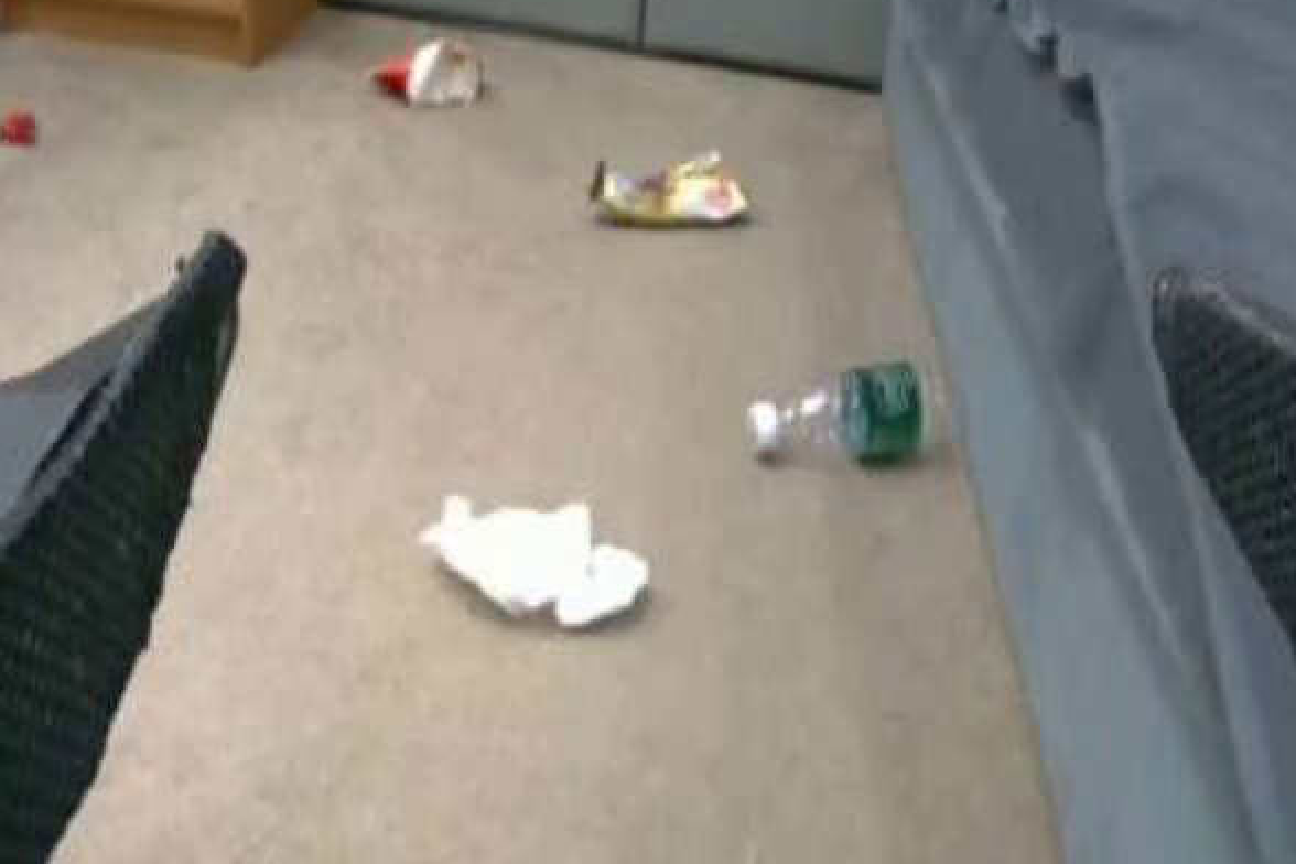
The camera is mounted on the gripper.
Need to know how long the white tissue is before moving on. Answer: Roughly 14.8 cm.
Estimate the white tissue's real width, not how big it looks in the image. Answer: Roughly 7.6 cm.
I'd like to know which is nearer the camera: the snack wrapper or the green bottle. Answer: The green bottle.
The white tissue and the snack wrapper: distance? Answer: Roughly 58.3 cm.
